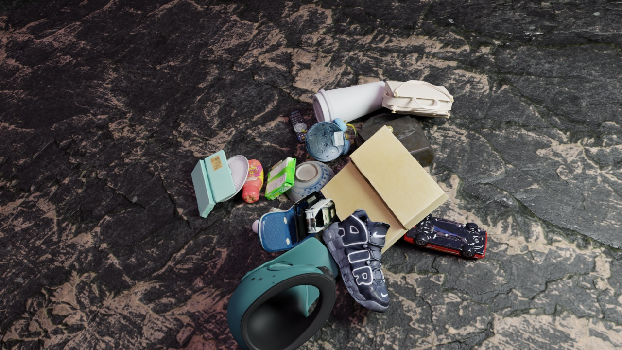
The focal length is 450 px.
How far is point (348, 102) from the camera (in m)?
1.325
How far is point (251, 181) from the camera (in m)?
1.289
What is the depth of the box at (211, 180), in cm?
132.4
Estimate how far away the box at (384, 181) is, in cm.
112.2
